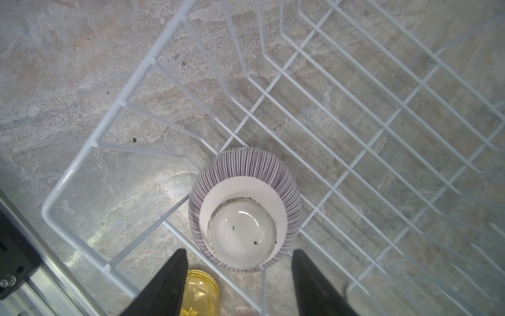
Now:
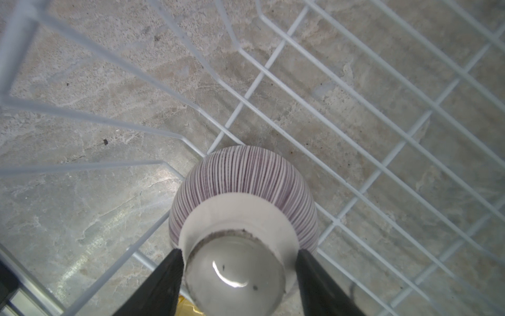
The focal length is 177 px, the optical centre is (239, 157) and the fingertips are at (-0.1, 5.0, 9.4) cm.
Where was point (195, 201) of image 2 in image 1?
[214, 181]
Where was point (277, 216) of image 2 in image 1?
[272, 192]
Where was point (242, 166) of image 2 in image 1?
[248, 160]
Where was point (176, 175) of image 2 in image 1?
[191, 169]
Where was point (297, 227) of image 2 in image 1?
[285, 202]
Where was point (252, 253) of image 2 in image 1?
[252, 214]
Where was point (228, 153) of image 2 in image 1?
[237, 151]
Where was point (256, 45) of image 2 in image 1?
[259, 73]
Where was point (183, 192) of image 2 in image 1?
[204, 176]
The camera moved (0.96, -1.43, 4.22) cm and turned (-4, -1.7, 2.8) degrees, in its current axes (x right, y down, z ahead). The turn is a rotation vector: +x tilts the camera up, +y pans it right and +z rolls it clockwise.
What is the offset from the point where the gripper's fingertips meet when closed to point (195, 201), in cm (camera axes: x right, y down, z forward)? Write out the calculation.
In image 1: (214, 181)
Lens distortion: small
Corrected for the turn = (214, 181) rotated by (4, 1.7, -2.8) degrees = (220, 170)
Shift in y = 170 − 201 = -31 px
Pixels from centre = 170 − 157 = 13 px
Depth = (focal length × move down − pixels from centre × move ahead) / shift = (177 × (-1.43) − 13 × 4.22) / (-31) = (-253.11 − 54.86) / (-31) = -307.97 / (-31) = 9.9 cm
Right of the camera ≈ -2.5 cm
Down from the camera ≈ 2.3 cm
Offset = (right, down, depth) − fingertips = (-2.5, 2.3, 9.9) − (-0.1, 5.0, 9.4) = (-2.4, -2.7, 0.5) cm
Between the fingers? no
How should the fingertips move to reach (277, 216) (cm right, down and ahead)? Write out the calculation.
In image 1: (272, 192)
Lens distortion: small
Corrected for the turn = (272, 192) rotated by (4, 1.7, -2.8) degrees = (278, 178)
Shift in y = 178 − 216 = -38 px
Pixels from centre = 178 − 157 = 21 px
Depth = (focal length × move down − pixels from centre × move ahead) / shift = (177 × (-1.43) − 21 × 4.22) / (-38) = (-253.11 − 88.62) / (-38) = -341.73 / (-38) = 9.0 cm
Right of the camera ≈ 1.9 cm
Down from the camera ≈ 2.8 cm
Offset = (right, down, depth) − fingertips = (1.9, 2.8, 9.0) − (-0.1, 5.0, 9.4) = (2.0, -2.2, -0.4) cm
Between the fingers? no
